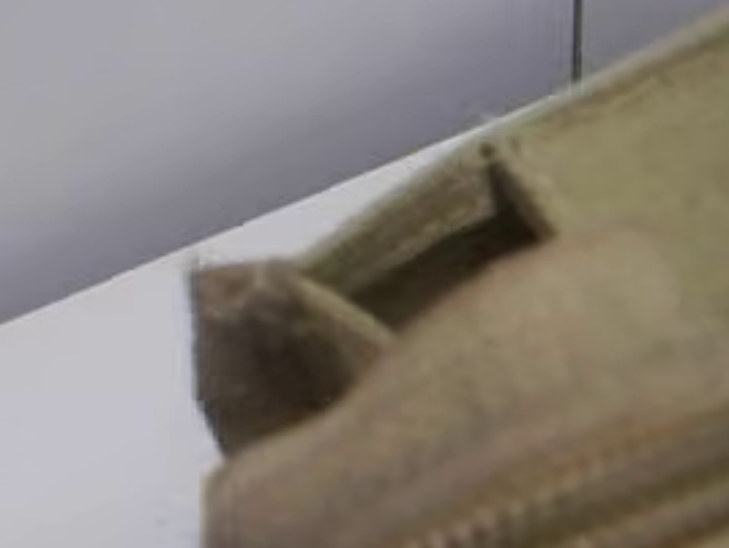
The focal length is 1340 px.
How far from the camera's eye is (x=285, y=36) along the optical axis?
0.531m

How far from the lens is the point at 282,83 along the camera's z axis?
540mm

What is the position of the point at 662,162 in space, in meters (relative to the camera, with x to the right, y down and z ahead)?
(0.033, -0.012, 0.153)

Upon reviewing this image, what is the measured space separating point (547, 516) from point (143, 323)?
382mm

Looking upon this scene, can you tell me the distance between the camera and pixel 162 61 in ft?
1.644

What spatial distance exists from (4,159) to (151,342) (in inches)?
3.54

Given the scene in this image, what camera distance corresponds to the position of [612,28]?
63.9 cm

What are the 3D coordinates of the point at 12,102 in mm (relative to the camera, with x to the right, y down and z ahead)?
(-125, -61, 471)

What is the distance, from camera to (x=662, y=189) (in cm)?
15.0

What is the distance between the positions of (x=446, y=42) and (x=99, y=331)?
0.213 metres

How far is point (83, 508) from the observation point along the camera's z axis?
390 millimetres

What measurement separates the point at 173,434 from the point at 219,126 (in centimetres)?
16.0

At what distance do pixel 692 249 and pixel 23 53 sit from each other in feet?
1.188

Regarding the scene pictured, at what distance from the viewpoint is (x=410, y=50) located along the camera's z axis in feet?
1.885

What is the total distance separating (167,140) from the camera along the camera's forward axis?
1.703ft

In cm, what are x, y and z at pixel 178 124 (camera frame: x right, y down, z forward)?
(-7.2, -5.8, 51.9)

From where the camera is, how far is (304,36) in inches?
21.12

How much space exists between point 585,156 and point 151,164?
38.4 cm
